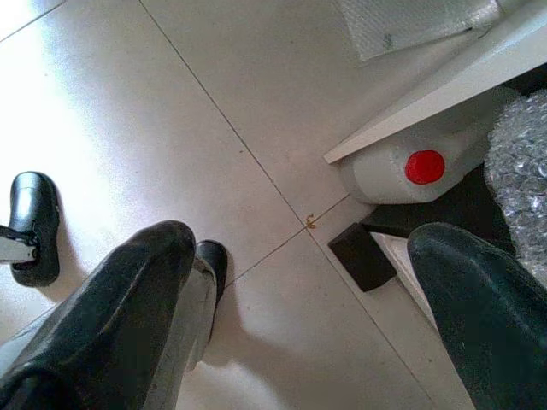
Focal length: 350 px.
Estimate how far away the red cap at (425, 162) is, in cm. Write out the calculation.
Actual size ≈ 4.5 cm
Edge pixels: (425, 150), (425, 184)
Size in the image = 184 - 150 = 34 px
Distance from the camera = focal length · actual size / size in the image = 350 · 4.5 / 34 = 46.3 cm
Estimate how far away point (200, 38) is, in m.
0.641
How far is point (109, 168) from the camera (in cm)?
62.9
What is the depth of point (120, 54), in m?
0.630
